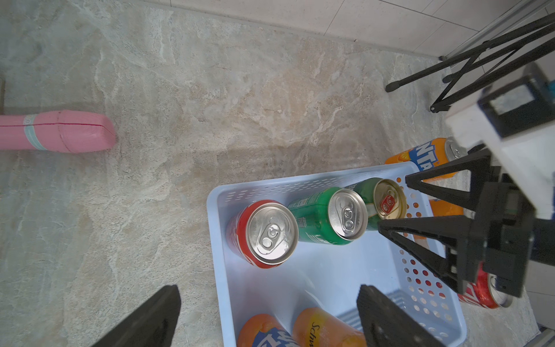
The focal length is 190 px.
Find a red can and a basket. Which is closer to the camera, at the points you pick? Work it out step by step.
Red can: at (263, 229), depth ≈ 18.0 cm
Basket: at (321, 277), depth ≈ 30.5 cm
Compare the depths: 18.0 < 30.5
Closer to the camera: red can
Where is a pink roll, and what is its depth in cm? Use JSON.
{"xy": [68, 132], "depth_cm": 20.6}
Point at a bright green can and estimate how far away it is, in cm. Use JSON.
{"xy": [330, 214], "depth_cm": 20.7}
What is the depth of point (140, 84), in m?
0.280
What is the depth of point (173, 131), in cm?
28.1
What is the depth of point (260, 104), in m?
0.335
